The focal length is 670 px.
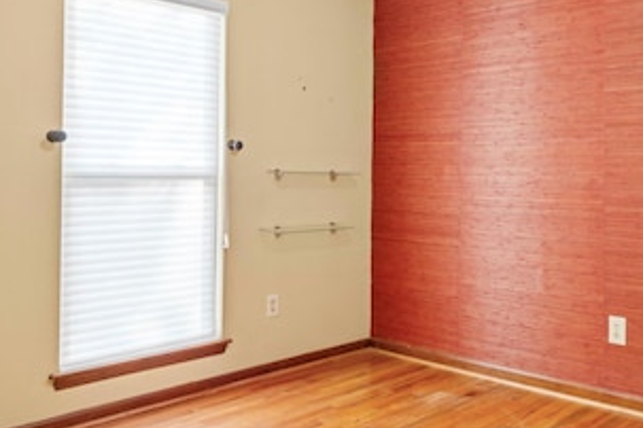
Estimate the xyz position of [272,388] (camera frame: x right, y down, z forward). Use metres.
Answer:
(-0.23, 0.92, 3.76)

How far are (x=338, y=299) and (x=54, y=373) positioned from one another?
1.64 meters

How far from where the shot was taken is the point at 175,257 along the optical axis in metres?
3.63

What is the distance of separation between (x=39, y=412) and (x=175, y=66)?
5.49 ft

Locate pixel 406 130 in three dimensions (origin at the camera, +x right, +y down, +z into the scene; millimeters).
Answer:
(545, -531, 4202)

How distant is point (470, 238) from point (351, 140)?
3.34 ft

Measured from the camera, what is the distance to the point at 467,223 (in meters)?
3.87

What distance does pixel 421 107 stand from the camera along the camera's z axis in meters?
4.09

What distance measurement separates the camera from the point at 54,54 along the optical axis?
3.17 metres

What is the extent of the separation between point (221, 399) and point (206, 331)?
36 cm

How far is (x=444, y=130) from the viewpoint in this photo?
13.0 ft

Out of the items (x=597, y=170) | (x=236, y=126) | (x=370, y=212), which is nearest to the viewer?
(x=597, y=170)

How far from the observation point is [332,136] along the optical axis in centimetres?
421

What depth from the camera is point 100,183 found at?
336 centimetres

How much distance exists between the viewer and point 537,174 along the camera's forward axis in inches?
137

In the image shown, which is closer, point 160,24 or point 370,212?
point 160,24

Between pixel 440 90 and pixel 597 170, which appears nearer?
pixel 597 170

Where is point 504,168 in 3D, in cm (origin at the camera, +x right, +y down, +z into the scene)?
(103, -26, 365)

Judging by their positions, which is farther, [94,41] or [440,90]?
[440,90]

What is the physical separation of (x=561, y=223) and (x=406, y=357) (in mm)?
1398

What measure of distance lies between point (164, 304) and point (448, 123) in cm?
183

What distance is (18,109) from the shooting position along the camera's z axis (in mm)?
3109

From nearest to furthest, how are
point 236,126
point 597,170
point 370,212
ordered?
point 597,170 → point 236,126 → point 370,212
